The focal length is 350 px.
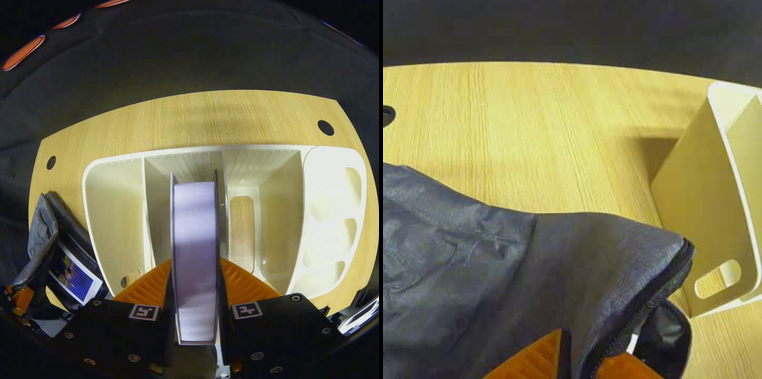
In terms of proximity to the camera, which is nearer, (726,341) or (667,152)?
(726,341)

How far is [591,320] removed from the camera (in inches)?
4.92

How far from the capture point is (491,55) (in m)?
0.575

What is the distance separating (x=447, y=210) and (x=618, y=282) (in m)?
0.285

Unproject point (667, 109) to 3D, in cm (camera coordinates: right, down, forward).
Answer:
(17.7, -17.1, 61.2)

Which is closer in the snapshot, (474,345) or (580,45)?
(474,345)

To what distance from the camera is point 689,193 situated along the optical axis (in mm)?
388

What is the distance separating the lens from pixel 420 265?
0.322 m

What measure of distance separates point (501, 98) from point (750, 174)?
1.313ft

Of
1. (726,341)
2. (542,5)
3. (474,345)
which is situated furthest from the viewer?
(542,5)

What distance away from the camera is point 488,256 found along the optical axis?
13.54 inches

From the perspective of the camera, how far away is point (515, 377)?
0.317 ft

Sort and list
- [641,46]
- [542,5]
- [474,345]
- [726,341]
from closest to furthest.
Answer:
[474,345] < [726,341] < [542,5] < [641,46]

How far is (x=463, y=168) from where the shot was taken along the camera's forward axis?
44.1 cm

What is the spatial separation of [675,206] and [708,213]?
7.0cm

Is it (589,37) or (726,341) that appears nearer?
(726,341)

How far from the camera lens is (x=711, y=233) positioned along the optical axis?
342mm

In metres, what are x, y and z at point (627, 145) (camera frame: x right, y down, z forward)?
(0.086, -0.078, 0.529)

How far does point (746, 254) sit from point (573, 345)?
22.6 cm

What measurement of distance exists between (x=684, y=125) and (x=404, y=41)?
525 millimetres

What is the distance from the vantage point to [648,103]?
0.611 metres

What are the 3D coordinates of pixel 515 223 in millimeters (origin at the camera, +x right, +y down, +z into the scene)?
(-63, 42, 372)

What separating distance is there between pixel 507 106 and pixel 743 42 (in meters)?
0.508
